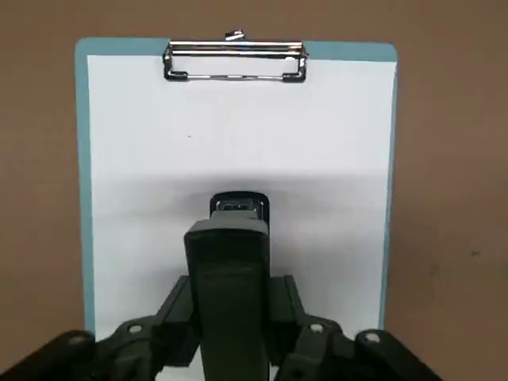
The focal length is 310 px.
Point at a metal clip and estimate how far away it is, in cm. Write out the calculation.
Position in the image: (235, 45)
Opposite edges: (163, 54), (307, 56)
Size in the image = √((307 - 163)² + (56 - 54)²) = 144 px
Real size ≈ 9.6 cm
Distance from the camera = focal length · real size / size in the image = 310 · 9.6 / 144 = 20.7 cm
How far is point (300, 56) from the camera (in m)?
0.205
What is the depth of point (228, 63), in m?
0.208
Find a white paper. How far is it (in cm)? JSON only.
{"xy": [307, 144], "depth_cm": 21.5}
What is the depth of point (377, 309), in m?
0.226
